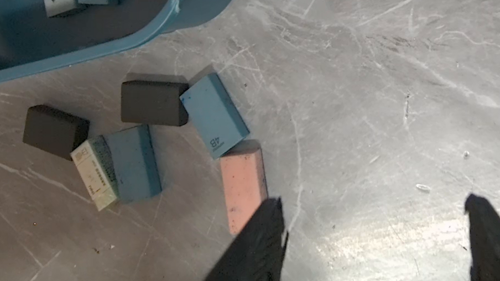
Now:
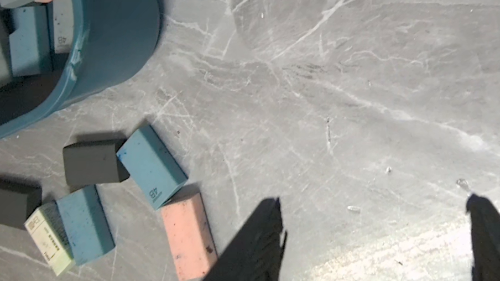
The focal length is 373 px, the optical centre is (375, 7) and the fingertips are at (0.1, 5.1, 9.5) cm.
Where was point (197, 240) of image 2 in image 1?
[255, 195]
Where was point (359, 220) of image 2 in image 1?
[427, 200]
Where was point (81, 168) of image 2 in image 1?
[139, 106]
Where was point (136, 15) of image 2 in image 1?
out of view
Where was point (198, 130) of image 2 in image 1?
[267, 86]
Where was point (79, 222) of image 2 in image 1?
[130, 160]
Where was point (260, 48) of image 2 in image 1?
[345, 13]
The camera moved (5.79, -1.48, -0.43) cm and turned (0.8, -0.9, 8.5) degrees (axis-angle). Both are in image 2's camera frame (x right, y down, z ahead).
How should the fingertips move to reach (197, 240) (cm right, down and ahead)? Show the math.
Same point in image 1: (255, 195)
Lens distortion: small
Without the rotation = (255, 195) rotated by (-0.8, 0.9, -8.5) degrees = (290, 216)
Shift in x = 290 − 197 = 93 px
Pixels from centre = 290 − 375 = -85 px
Depth = (focal length × move right − pixels from centre × move ahead) ÷ shift = (373 × 5.79 − (-85) × (-0.43)) ÷ 93 = (2159.67 − 36.55) ÷ 93 = 2123.12 ÷ 93 = 22.8 cm
Right of the camera ≈ -10.9 cm
Down from the camera ≈ 13.3 cm
From the fingertips = (right, down, depth) − fingertips = (-10.9, 13.3, 22.8) − (0.1, 5.1, 9.5) = (-11.0, 8.2, 13.3) cm
Would closing now pinch that exact spot? no
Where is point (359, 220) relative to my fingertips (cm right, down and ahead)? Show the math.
Same point in image 1: (427, 200)
Lens distortion: small
Without the rotation = (427, 200) rotated by (-0.8, 0.9, -8.5) degrees = (462, 197)
Shift in x = 462 − 359 = 103 px
Pixels from centre = 462 − 375 = 87 px
Depth = (focal length × move right − pixels from centre × move ahead) ÷ shift = (373 × 5.79 − 87 × (-0.43)) ÷ 103 = (2159.67 − (-37.41)) ÷ 103 = 2197.08 ÷ 103 = 21.3 cm
Right of the camera ≈ -0.9 cm
Down from the camera ≈ 11.4 cm
From the fingertips = (right, down, depth) − fingertips = (-0.9, 11.4, 21.3) − (0.1, 5.1, 9.5) = (-1.0, 6.3, 11.8) cm
Would closing now pinch that exact spot? no
